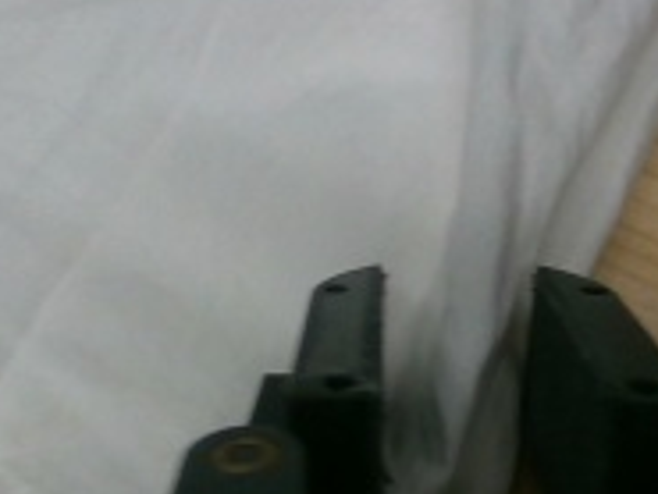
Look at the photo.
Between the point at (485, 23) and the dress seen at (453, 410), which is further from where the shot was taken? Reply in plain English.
Out of the dress seen at (453, 410) and the point at (485, 23), the one further from the camera is the point at (485, 23).
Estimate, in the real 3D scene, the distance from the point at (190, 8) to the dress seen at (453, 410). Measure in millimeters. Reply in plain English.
Taking depth into account, the point at (190, 8) and the dress seen at (453, 410) are 116 millimeters apart.
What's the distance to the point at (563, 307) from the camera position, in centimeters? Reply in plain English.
From the lens, the point at (563, 307) is about 8.9 centimeters away.
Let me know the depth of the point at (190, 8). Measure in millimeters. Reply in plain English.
The point at (190, 8) sits 182 millimeters from the camera.
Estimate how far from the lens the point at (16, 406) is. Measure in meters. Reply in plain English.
The point at (16, 406) has a depth from the camera of 0.138 meters.
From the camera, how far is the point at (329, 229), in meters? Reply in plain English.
The point at (329, 229) appears at a camera distance of 0.151 meters.
